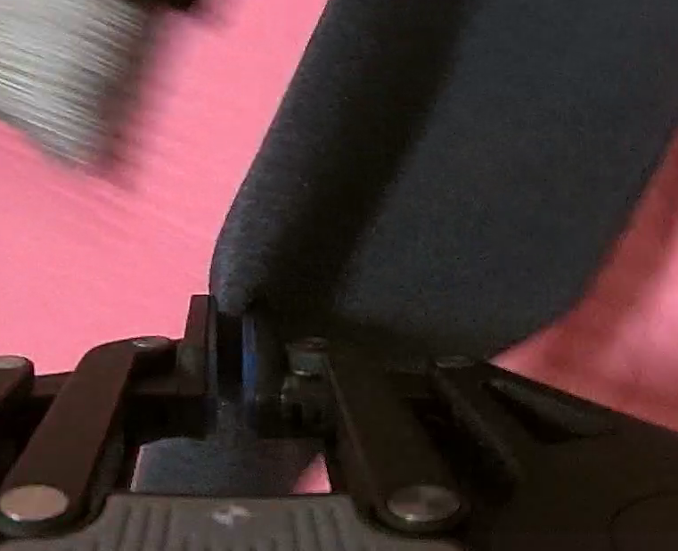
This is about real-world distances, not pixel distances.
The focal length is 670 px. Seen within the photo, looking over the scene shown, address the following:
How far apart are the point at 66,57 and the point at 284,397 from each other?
46.9 centimetres

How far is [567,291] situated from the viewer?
24.6 centimetres

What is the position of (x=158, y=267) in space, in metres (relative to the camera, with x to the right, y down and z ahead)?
(-0.139, -0.004, 0.497)

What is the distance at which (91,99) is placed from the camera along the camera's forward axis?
1.634 ft

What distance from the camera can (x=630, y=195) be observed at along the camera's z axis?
0.243 m

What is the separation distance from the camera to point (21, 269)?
65.7cm

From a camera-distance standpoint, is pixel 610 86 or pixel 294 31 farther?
pixel 294 31

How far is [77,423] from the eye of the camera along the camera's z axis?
78mm

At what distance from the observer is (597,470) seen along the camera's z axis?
0.072 meters

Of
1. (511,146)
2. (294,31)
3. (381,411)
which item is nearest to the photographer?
(381,411)

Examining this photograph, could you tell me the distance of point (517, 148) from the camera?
0.756 feet

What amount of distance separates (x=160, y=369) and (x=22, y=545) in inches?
2.04

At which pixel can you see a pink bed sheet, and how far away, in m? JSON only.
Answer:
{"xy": [82, 226], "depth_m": 0.585}

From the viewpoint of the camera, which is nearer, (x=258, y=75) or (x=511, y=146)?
(x=511, y=146)

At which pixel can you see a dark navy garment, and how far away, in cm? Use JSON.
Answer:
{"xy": [536, 12], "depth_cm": 22.7}

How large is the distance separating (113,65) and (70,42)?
1.65 inches

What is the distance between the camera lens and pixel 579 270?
245 millimetres

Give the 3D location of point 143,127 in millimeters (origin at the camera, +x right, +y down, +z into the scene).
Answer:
(-169, -128, 545)
